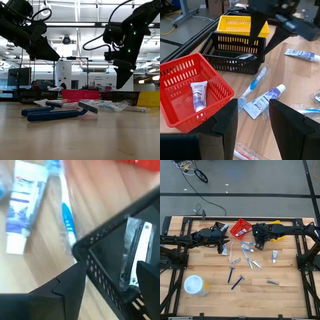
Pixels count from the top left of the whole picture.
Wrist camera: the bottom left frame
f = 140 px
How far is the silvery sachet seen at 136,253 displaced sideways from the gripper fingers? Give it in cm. right by 3.2 cm
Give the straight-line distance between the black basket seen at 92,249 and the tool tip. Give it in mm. about 66 mm
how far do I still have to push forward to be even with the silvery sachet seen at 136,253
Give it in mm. about 61 mm
